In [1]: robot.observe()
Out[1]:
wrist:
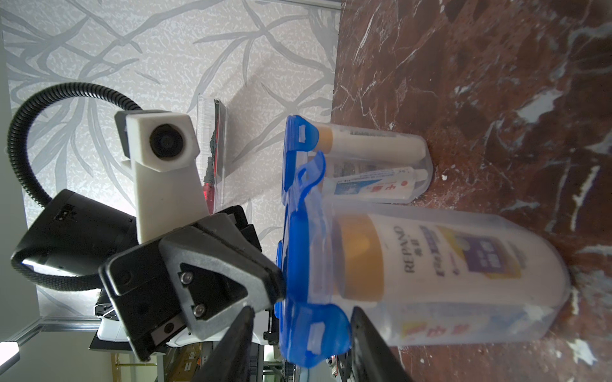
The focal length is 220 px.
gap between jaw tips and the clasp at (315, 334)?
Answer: 1.0 centimeters.
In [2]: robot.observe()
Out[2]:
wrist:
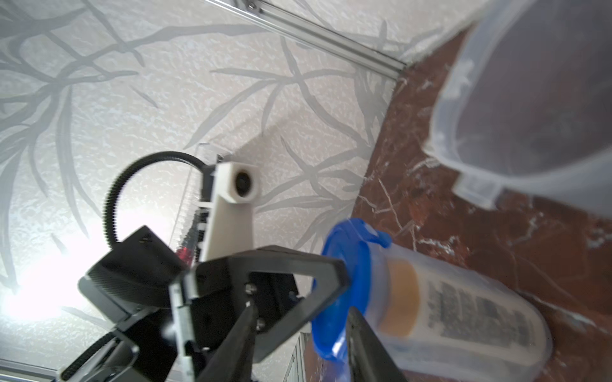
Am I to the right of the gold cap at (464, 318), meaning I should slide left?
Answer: No.
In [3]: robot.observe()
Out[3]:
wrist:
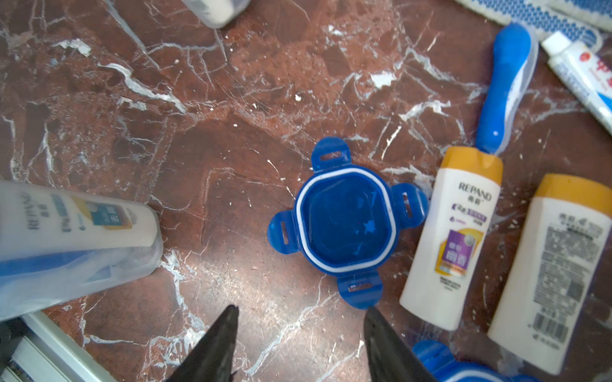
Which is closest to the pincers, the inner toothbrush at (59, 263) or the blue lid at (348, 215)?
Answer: The blue lid.
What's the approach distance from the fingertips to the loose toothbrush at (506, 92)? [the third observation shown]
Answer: 12.0 centimeters.
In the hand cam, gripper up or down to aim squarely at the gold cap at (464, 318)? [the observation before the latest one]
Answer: Down.
